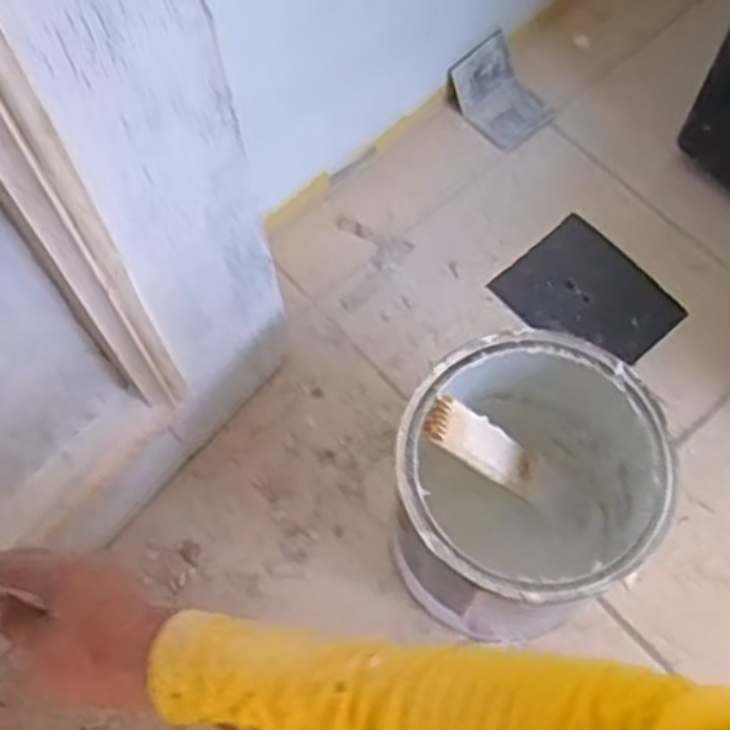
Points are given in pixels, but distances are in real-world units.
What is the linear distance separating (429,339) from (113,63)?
0.452 meters

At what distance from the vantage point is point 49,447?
1.952 ft

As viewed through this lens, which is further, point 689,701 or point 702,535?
point 702,535

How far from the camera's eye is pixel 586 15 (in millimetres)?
948

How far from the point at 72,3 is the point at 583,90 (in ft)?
2.126

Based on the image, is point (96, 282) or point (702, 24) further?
point (702, 24)

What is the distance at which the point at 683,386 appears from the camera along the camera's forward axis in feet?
2.508

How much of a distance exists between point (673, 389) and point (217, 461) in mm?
400

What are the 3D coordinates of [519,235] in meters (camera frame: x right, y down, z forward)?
(0.148, -0.124, 0.841)

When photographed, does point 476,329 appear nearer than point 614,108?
Yes

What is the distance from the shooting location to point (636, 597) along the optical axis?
2.313 feet

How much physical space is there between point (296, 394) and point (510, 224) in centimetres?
26.6

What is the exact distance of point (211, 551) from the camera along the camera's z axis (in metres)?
0.723

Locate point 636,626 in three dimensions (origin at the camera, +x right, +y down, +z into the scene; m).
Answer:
(0.213, 0.206, 0.697)

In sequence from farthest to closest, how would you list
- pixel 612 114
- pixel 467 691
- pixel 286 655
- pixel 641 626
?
pixel 612 114 → pixel 641 626 → pixel 286 655 → pixel 467 691

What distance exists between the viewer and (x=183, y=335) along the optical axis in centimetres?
60.0

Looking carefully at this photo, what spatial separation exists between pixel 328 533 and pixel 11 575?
1.022 ft

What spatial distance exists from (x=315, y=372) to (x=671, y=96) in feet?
1.516

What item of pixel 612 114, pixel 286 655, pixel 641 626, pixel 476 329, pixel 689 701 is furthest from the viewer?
pixel 612 114

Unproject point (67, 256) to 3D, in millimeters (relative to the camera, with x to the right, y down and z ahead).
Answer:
(-147, -54, 432)

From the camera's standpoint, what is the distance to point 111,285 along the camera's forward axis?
0.473 meters

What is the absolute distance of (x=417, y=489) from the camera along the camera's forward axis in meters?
0.529

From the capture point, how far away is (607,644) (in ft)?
2.257
